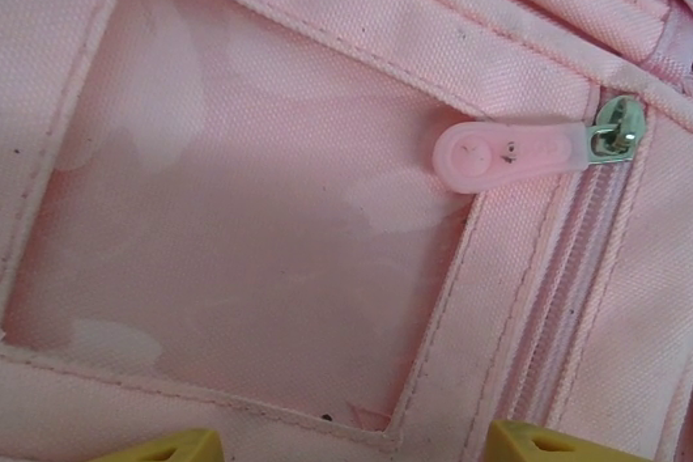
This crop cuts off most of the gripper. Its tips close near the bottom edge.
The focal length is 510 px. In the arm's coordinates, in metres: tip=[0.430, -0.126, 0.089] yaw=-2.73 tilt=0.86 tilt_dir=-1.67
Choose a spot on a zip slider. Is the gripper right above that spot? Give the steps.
Zip slider: pixel (479, 157)
Going straight down, the gripper lands at: (334, 443)
Offset right in the picture ≈ 0.021 m
Offset up in the picture ≈ 0.055 m
Picture right, in the arm's axes = (cos(yaw), sin(yaw)) = (cos(-2.73), sin(-2.73)) = (-0.916, -0.400)
Picture up, in the arm's axes = (-sin(yaw), cos(yaw)) = (0.400, -0.916)
Move = offset right · picture right + offset up · picture up = 0.021 · (-0.916, -0.400) + 0.055 · (0.400, -0.916) = (0.003, -0.059) m
New position = tip + move = (0.430, -0.126) + (0.003, -0.059) = (0.433, -0.185) m
Distance to move = √(0.003² + (-0.059)²) = 0.059 m
Lined up (within 0.02 m)? 0.059 ≥ 0.02, so no
